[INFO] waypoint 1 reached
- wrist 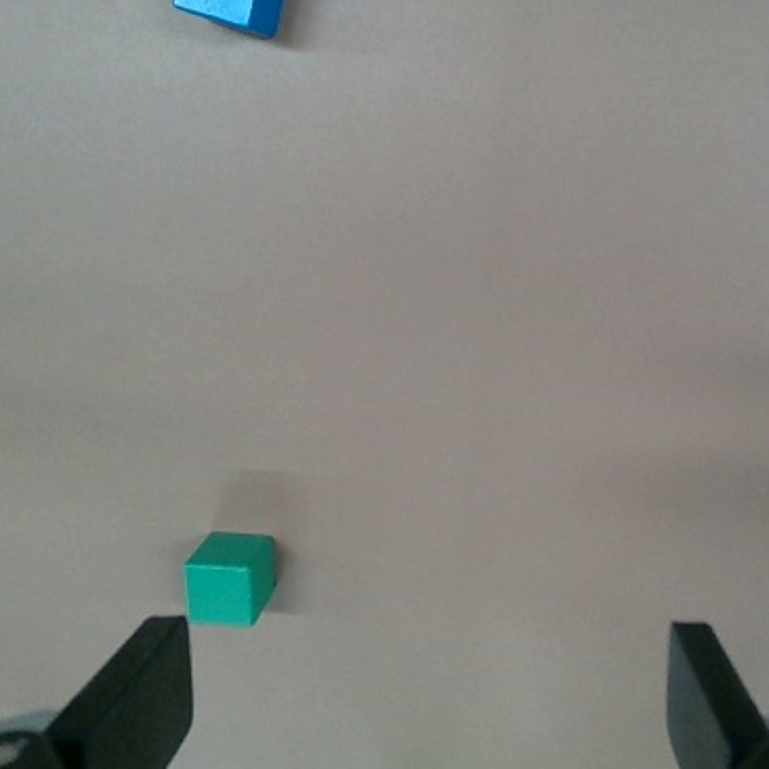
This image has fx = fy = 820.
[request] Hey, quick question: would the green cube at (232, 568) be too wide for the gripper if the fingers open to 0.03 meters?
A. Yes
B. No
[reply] A.
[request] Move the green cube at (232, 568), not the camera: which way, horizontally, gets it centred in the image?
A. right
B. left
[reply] A.
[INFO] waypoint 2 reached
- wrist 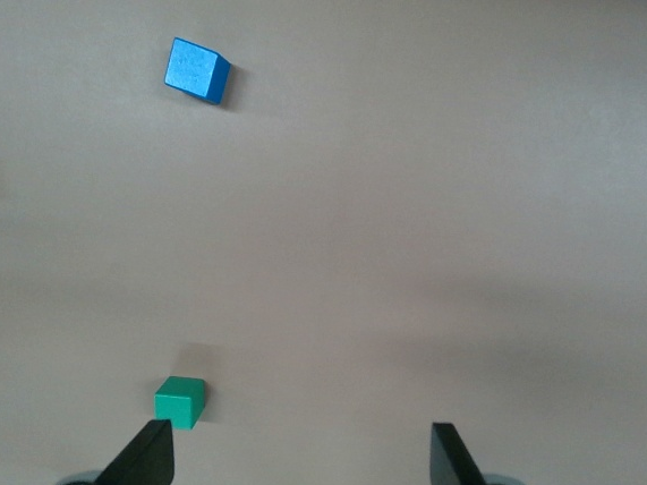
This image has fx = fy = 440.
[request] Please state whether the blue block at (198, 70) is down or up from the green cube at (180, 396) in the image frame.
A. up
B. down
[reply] A.
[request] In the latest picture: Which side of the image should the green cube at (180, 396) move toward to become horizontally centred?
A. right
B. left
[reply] A.
